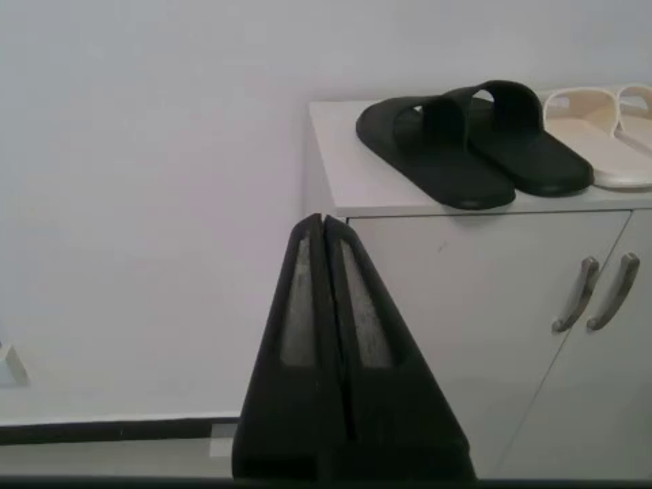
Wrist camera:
How much depth separates the surface at (477,314) from the surface at (186,231)? No need to be exact. Roughly 189 mm.
Depth to the surface at (125,67), please. No need to be exact. Roughly 443 mm.
Compute the norm of the vector from the surface at (125,67) to the surface at (186,231). No need to be exact. My estimate is 206 mm.
i need the depth for the surface at (393,227)
No need to be exact. The depth is 304 mm.
What's the depth of the surface at (491,425) in this frame? No need to be exact. That's 483 mm.
Compute the depth of the surface at (633,251) in camera coordinates. No need to be exact. That's 358 mm.
How far is the surface at (643,329) away from the surface at (633,251)? No need to be exact. Just about 100 mm.
